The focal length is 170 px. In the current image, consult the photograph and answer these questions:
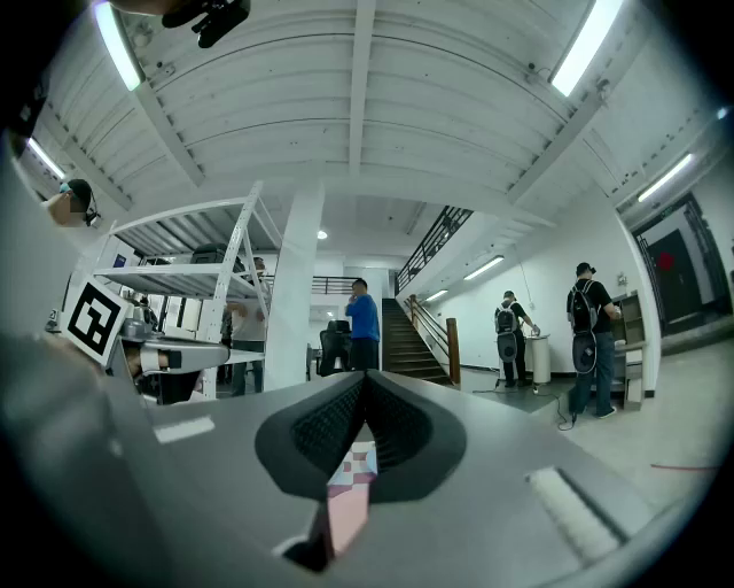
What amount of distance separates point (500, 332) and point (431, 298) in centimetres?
319.3

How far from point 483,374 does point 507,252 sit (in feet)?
8.66

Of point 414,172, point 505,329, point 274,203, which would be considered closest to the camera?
point 414,172

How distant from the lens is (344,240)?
7116 millimetres

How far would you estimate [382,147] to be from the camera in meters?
1.39

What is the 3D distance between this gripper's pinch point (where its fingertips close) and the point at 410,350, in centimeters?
406.6

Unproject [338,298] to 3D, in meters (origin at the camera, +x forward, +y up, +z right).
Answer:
(6.793, -0.478, -1.136)

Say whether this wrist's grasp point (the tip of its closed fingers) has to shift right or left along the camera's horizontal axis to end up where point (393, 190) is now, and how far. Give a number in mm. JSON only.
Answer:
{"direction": "right", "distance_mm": 281}

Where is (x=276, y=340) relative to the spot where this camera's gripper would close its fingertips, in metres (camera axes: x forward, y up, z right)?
(0.884, -0.291, -0.563)

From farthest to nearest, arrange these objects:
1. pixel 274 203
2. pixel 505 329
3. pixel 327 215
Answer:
pixel 327 215 > pixel 274 203 > pixel 505 329

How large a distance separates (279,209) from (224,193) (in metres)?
2.96

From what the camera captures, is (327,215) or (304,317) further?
(327,215)

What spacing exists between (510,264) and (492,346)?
1.84 m

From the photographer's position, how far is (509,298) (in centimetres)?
241.5

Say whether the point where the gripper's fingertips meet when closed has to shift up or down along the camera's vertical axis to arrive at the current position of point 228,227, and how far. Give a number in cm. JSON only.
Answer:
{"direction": "up", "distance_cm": 48.1}

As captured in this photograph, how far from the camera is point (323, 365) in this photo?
216.9 centimetres

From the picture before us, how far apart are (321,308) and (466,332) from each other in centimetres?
503.2

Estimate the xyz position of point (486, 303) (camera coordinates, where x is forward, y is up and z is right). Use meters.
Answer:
(3.611, -0.422, 2.828)

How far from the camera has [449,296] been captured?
521.1 centimetres

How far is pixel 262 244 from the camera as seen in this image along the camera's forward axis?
48.66 inches

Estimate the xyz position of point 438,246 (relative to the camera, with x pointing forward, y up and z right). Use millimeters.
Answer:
(4127, 1001, 1798)

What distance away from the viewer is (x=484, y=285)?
371.1 centimetres

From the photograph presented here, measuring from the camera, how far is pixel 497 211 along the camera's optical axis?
176.7cm

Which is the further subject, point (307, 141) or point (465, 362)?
point (465, 362)

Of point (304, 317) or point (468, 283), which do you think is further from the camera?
point (468, 283)

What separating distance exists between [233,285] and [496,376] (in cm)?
428.8

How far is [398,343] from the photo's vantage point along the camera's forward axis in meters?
4.03
